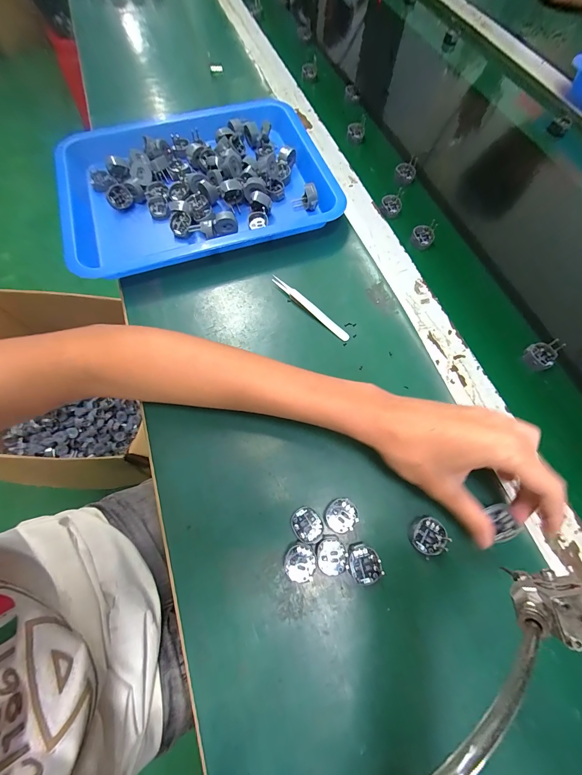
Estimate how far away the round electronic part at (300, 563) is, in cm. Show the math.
Edges: (300, 542), (300, 583)
True span across the line of sight ≈ 3.4 cm
Span in the image = 583 - 542 = 41 px
Focal length ≈ 310 px
Distance from the camera = focal length · true span / span in the image = 310 · 3.4 / 41 = 25.7 cm
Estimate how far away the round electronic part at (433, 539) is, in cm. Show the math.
Edges: (428, 516), (428, 558)
True span across the line of sight ≈ 3.5 cm
Span in the image = 558 - 516 = 42 px
Distance from the camera = focal length · true span / span in the image = 310 · 3.5 / 42 = 25.8 cm
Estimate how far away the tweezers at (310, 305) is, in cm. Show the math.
Edges: (272, 276), (349, 340)
True span across the line of sight ≈ 11.3 cm
Span in the image = √((349 - 272)² + (340 - 276)²) = 100 px
Distance from the camera = focal length · true span / span in the image = 310 · 11.3 / 100 = 35.0 cm
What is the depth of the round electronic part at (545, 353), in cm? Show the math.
Edges: (521, 356), (564, 347)
True span across the line of sight ≈ 4.6 cm
Span in the image = √((564 - 521)² + (356 - 347)²) = 44 px
Distance from the camera = focal length · true span / span in the image = 310 · 4.6 / 44 = 32.4 cm
